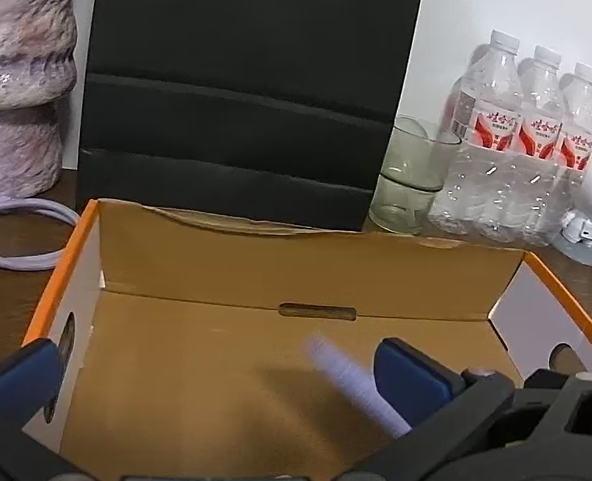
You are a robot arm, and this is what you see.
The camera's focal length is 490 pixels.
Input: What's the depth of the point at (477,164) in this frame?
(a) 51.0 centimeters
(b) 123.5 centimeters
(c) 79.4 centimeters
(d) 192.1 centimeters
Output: a
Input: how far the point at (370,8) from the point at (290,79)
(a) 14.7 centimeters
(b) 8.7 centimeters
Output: b
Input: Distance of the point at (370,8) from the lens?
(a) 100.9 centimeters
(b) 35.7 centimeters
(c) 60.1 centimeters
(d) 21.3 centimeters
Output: b
